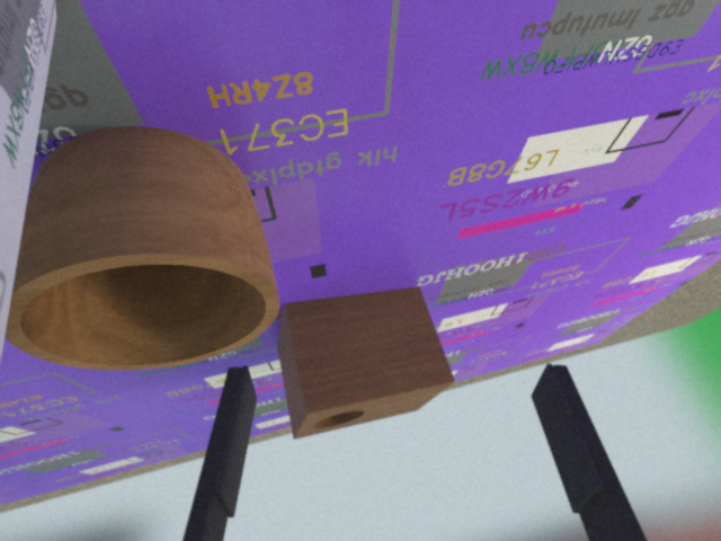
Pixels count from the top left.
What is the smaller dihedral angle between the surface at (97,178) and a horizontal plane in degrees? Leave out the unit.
86
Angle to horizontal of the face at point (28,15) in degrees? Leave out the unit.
90
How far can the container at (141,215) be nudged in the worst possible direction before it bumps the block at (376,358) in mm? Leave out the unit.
60
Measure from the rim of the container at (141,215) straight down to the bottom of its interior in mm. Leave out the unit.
37
